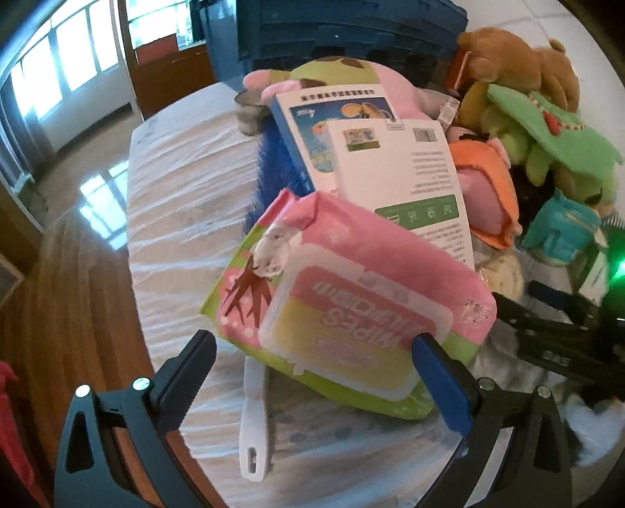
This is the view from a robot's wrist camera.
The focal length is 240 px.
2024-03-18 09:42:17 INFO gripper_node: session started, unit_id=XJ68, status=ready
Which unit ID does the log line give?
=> The unit ID in the log line is XJ68.
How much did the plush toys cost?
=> Can't tell from the photo.
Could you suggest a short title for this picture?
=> Gripper Over a Cluttered Table
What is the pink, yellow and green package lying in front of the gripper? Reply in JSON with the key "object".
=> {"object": "pack of wipes"}
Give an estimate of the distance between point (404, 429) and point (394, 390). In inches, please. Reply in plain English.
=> Best guess: 2.1 inches.
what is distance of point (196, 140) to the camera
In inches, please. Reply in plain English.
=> About 11.5 inches.
